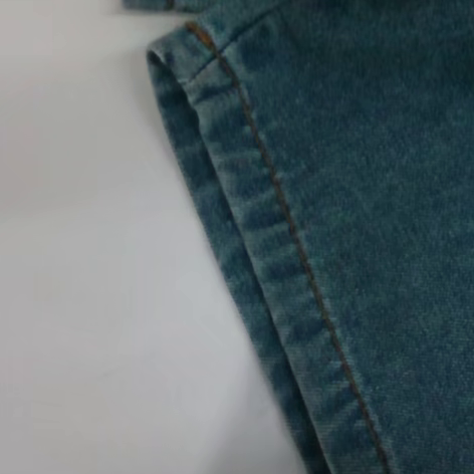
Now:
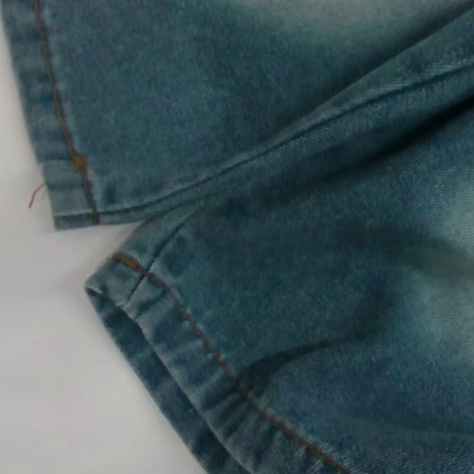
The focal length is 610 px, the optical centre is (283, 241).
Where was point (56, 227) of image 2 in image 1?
[125, 6]
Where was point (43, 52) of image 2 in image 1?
out of view
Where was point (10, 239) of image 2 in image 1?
[68, 14]
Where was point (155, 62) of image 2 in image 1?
out of view
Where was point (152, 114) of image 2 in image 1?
out of view
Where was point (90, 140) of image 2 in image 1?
out of view
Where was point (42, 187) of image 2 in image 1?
out of view
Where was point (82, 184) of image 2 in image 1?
out of view
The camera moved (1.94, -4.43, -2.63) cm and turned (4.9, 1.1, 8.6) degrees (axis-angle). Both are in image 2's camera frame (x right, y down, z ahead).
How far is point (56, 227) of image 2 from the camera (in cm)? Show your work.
Same point in image 1: (125, 6)
Lens distortion: small
With the camera's turn undone = (125, 6) rotated by (-4.9, -1.1, -8.6) degrees = (88, 89)
Parallax in y = 89 − 227 = -138 px
Pixels from centre = 89 − 241 = -152 px
Depth = (focal length × move down − pixels from centre × move ahead) / parallax = (610 × (-4.43) − (-152) × (-2.63)) / (-138) = (-2702.3 − 399.76) / (-138) = -3102.06 / (-138) = 22.5 cm
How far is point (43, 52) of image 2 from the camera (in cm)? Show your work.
Same point in image 1: out of view, so can't triangulate
Depth ≈ 23.6 cm
